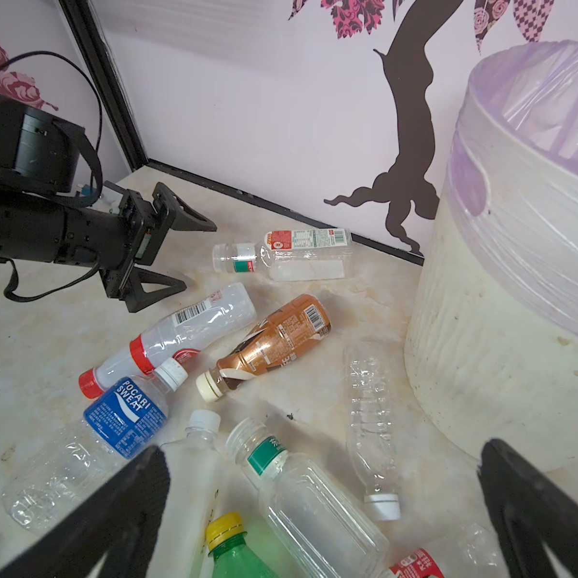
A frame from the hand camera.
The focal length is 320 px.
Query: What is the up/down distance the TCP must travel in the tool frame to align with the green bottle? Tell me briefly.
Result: Around 20.9cm down, I think.
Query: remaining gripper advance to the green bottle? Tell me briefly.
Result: That'd be 9.1cm.
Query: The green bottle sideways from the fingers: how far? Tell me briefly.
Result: Best guess: 7.6cm left.
